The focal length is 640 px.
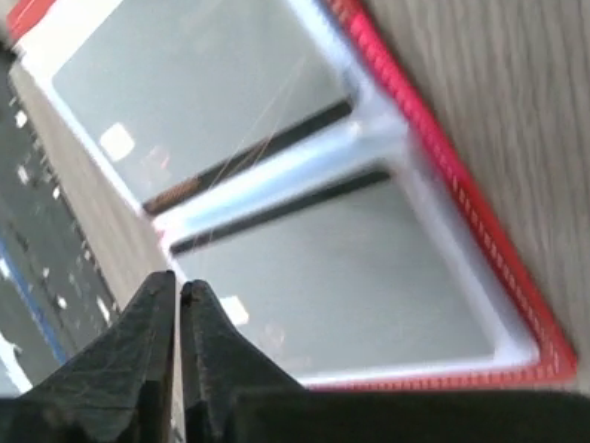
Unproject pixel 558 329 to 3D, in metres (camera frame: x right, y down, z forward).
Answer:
(0.061, 0.025, 0.163)

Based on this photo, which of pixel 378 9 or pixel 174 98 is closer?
pixel 378 9

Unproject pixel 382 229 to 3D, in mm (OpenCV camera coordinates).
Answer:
(20, 2, 162)

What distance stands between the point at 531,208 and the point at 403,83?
1.55 inches

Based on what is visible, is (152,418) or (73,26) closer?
(152,418)

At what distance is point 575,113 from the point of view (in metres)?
0.135

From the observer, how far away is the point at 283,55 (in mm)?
148

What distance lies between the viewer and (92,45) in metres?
0.172

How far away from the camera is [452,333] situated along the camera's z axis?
0.167 meters

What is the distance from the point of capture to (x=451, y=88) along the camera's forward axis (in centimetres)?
14.3

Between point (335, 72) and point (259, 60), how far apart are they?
1.9 centimetres

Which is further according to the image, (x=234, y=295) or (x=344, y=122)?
(x=234, y=295)

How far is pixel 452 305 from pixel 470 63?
58 mm

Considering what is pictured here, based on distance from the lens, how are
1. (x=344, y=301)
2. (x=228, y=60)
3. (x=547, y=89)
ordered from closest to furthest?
(x=547, y=89), (x=228, y=60), (x=344, y=301)

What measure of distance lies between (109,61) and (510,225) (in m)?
0.111

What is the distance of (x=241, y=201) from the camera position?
0.176 metres

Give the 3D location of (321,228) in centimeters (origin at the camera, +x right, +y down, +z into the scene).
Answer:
(0.6, 0.2, 16.9)

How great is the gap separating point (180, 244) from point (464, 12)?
0.107 meters

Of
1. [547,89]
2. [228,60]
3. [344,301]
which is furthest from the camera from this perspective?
[344,301]

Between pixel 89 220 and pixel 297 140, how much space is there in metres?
0.112

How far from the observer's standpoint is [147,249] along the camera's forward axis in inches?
8.97

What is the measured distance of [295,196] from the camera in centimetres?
16.7

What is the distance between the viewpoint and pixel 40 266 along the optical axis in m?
0.275
